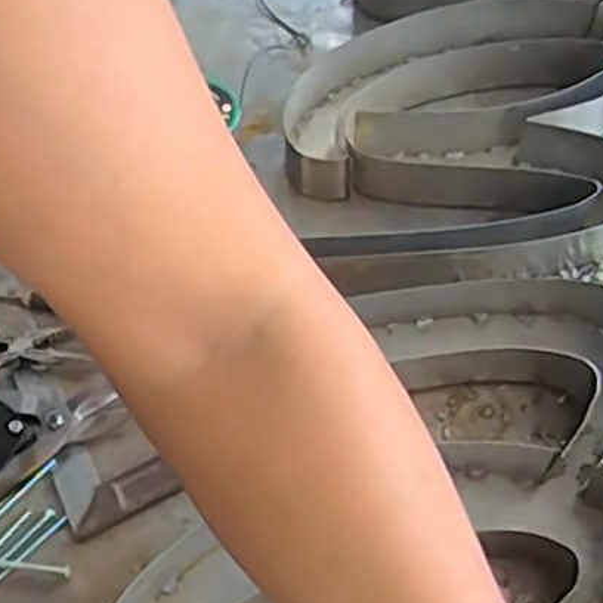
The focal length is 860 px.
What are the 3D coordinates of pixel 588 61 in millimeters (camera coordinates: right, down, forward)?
(245, -205, 720)

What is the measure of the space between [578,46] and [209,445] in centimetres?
56.4

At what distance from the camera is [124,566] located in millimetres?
540

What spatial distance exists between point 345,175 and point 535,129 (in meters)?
0.159

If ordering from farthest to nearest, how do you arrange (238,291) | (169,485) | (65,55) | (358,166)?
(358,166)
(169,485)
(238,291)
(65,55)

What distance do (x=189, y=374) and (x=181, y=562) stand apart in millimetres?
278

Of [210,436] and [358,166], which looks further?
[358,166]

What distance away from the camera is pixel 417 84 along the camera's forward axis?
73.3 centimetres

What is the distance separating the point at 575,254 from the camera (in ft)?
2.124

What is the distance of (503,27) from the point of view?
767 millimetres

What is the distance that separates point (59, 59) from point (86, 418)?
0.394 meters

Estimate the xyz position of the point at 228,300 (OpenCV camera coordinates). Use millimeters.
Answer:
(-24, 0, 285)

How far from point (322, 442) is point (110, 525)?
0.308 m

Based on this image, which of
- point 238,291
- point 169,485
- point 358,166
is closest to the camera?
point 238,291

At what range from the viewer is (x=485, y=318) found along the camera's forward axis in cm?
61.6

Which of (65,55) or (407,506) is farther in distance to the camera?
(407,506)

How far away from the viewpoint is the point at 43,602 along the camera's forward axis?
1.743ft

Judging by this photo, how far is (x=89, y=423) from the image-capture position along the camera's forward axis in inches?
22.67

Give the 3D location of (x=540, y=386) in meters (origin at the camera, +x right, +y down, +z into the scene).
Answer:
(0.165, 0.058, 0.593)

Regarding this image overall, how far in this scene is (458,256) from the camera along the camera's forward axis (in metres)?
0.622

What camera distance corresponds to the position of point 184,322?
28.1 cm

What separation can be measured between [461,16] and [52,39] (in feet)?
2.117

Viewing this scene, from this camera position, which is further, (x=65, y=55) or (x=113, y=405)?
(x=113, y=405)
